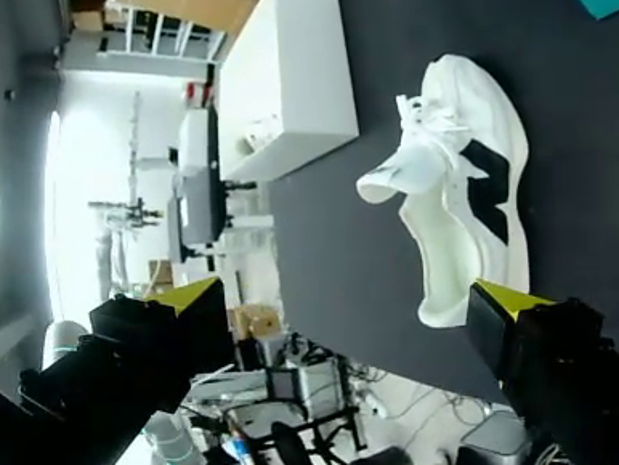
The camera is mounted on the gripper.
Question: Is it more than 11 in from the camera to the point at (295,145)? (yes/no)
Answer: Yes.

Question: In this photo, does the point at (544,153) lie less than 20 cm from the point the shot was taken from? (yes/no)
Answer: No.

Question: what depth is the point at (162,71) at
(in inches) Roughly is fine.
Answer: 168 in.

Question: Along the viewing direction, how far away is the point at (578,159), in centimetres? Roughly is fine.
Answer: 24 cm.

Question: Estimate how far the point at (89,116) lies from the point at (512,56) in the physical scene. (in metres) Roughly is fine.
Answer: 5.02 m.

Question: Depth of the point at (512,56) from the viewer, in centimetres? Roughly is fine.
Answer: 28 cm.

